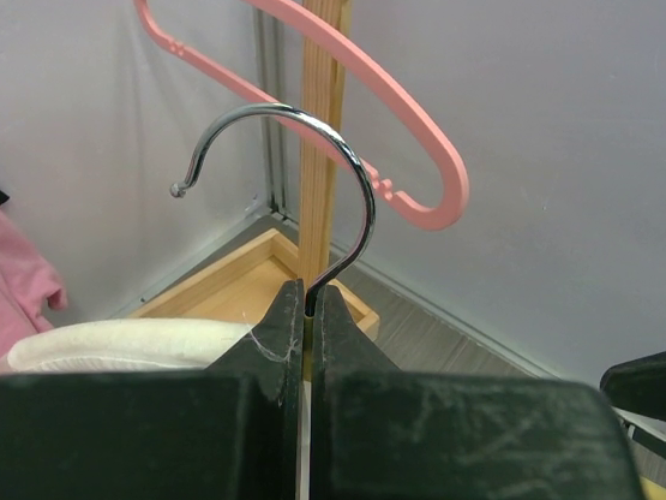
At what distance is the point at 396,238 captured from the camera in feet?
2.535

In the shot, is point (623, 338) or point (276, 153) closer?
point (623, 338)

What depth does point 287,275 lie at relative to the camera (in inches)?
29.70

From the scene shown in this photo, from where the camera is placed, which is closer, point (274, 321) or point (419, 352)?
point (274, 321)

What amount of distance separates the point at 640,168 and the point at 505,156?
0.452ft

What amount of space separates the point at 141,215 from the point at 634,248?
62.8 centimetres

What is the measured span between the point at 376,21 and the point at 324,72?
0.193 metres

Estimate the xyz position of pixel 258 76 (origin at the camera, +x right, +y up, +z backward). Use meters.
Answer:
(-0.116, 0.270, -0.719)

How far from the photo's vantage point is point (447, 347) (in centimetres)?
68.3

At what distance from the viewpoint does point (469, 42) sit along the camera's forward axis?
20.41 inches

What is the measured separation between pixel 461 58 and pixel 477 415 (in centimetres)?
56.7

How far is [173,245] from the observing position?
2.470 feet

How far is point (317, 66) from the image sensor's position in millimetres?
437

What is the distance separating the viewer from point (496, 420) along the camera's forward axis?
1.30 inches

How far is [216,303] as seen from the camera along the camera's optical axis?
0.712m

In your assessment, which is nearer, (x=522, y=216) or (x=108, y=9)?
(x=108, y=9)

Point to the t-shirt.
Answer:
[109,339]

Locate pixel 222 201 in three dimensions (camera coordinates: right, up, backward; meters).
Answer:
(-0.189, 0.083, -0.796)
